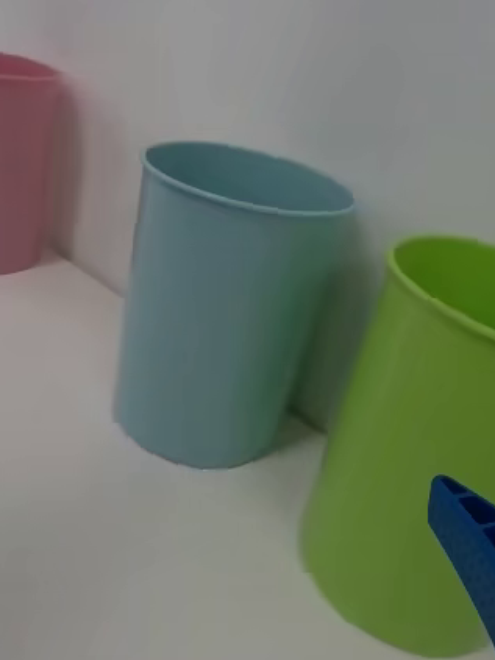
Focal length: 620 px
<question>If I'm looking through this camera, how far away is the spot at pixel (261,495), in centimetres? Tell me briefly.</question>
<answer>The distance between the lens and the spot at pixel (261,495) is 48.8 centimetres.</answer>
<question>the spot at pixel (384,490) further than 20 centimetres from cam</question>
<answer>Yes.</answer>
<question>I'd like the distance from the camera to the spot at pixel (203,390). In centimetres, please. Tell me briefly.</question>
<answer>The distance from the camera to the spot at pixel (203,390) is 45.7 centimetres.</answer>
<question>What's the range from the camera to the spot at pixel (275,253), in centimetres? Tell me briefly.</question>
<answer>In camera coordinates, the spot at pixel (275,253) has a depth of 40.2 centimetres.</answer>
